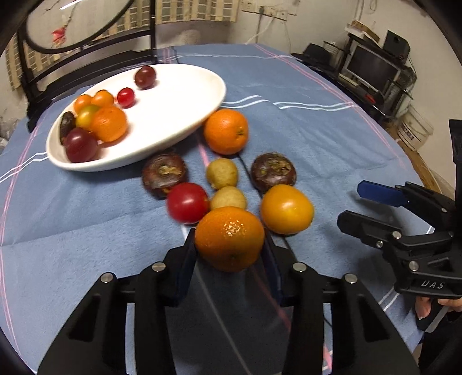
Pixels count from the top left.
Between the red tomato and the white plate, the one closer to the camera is the red tomato.
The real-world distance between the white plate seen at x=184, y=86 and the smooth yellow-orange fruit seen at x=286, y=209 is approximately 0.24 meters.
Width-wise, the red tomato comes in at 0.03 meters.
